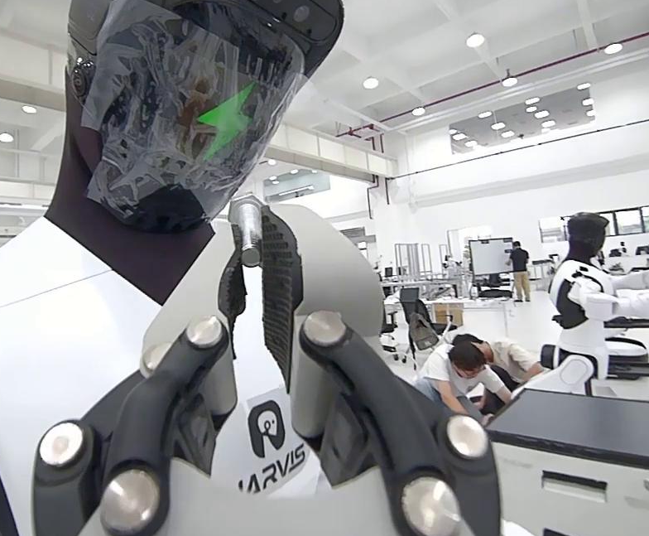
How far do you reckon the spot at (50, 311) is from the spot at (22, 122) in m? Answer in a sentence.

My estimate is 5.79m.

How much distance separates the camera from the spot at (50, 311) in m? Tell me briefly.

Around 0.23m.

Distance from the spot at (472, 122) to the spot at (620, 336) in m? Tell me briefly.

Looks like 4.64m.

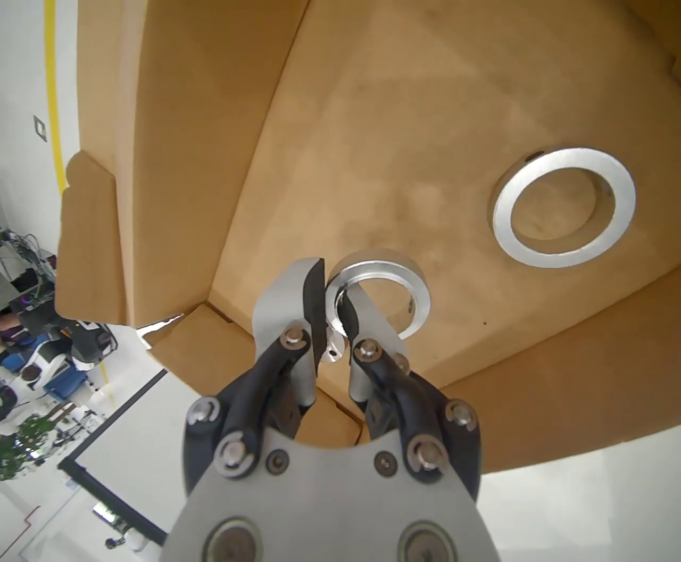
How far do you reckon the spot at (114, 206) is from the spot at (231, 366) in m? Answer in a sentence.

My estimate is 0.22m.

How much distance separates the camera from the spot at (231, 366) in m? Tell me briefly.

Around 0.23m.

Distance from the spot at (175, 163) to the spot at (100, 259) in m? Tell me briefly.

Looks like 0.18m.

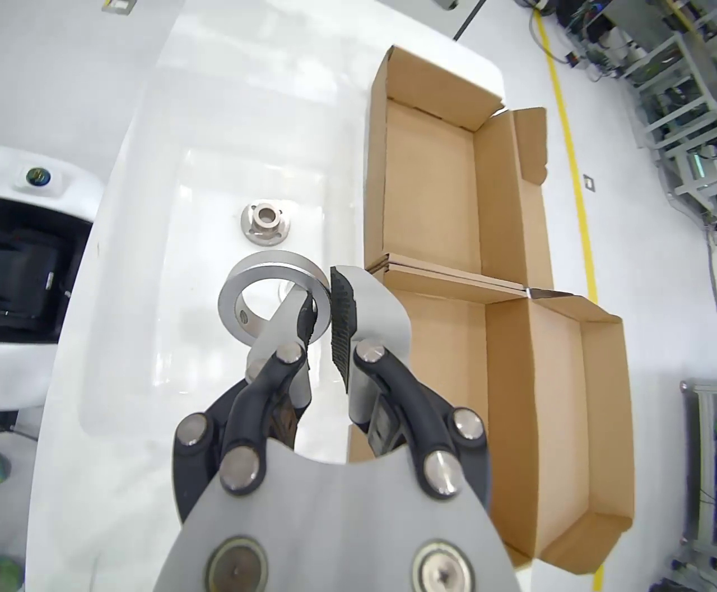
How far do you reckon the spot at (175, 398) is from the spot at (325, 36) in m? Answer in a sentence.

My estimate is 0.54m.

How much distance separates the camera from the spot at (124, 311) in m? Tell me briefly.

Around 0.25m.

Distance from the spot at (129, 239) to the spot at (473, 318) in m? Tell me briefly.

Looks like 0.43m.

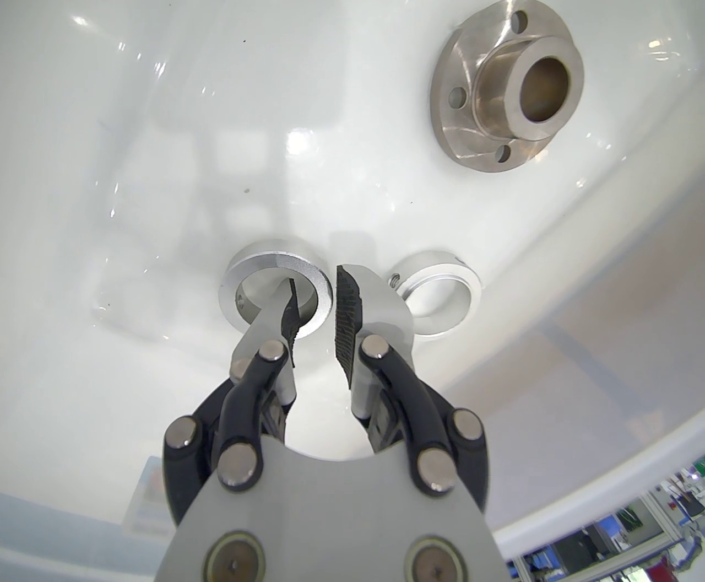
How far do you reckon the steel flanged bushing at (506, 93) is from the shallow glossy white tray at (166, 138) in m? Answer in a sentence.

My estimate is 0.11m.

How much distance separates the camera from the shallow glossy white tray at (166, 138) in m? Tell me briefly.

Around 0.09m.

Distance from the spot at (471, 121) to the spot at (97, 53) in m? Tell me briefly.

Looks like 0.12m.

